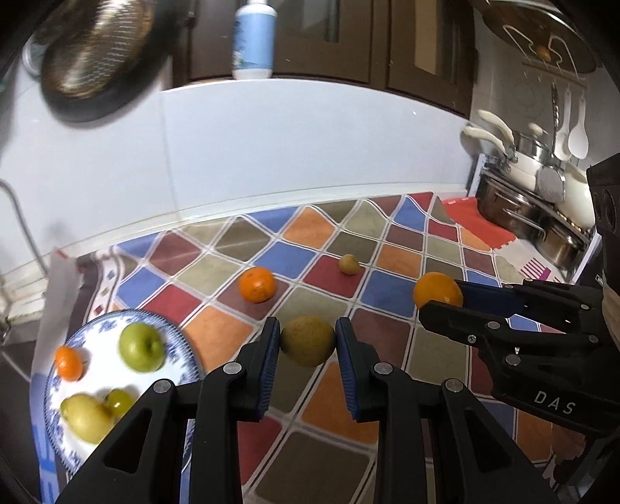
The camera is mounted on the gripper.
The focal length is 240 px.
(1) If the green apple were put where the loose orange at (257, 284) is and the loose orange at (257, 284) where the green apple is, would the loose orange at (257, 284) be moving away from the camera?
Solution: No.
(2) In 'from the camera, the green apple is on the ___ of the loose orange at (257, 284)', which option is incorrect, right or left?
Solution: Right.
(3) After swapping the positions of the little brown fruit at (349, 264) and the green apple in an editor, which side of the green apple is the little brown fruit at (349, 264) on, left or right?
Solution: Left.
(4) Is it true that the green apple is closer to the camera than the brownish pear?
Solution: No.
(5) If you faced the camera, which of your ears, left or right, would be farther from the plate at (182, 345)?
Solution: Left.
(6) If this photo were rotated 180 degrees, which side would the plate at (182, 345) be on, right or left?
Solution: Right.
